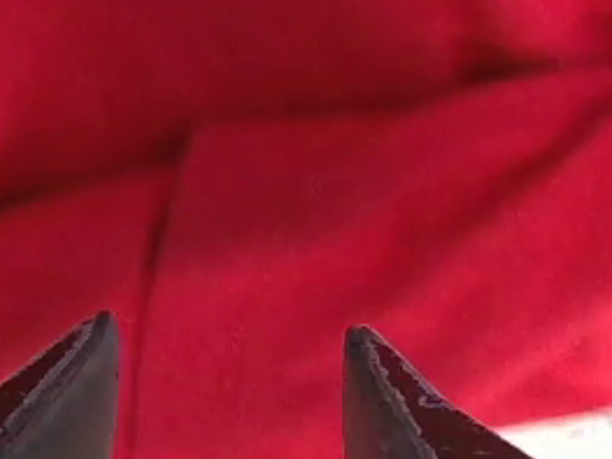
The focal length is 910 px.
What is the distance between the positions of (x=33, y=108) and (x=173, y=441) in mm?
85

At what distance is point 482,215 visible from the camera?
19.2 centimetres

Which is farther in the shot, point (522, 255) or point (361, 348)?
point (522, 255)

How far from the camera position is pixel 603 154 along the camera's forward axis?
0.617 feet

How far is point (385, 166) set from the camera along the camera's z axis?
0.183m

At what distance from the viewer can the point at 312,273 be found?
0.627 ft

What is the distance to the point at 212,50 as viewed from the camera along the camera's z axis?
0.556 ft

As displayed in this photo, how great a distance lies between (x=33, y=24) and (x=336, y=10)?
0.056m

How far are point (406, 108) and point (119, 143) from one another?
5.7cm

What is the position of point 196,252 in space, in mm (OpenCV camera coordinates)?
(-22, 5, 183)

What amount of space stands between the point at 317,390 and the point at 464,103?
0.072 meters

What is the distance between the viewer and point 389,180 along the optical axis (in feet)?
0.606

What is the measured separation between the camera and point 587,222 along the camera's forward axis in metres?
0.194

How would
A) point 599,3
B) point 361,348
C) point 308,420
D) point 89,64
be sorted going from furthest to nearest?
point 308,420 → point 599,3 → point 89,64 → point 361,348

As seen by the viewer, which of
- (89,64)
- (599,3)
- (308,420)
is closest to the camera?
(89,64)

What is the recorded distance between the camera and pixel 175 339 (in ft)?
0.627

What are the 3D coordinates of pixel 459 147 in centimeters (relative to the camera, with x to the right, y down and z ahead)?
(3.0, -1.6, 18.3)

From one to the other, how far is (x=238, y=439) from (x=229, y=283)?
4.4cm

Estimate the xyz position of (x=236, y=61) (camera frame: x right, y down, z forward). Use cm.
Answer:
(-1.3, -3.2, 17.2)

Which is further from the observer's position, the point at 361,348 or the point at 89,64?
the point at 89,64

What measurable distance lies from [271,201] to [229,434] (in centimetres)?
6.1

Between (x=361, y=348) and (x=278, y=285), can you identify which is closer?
(x=361, y=348)

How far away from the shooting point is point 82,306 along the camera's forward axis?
0.180 meters
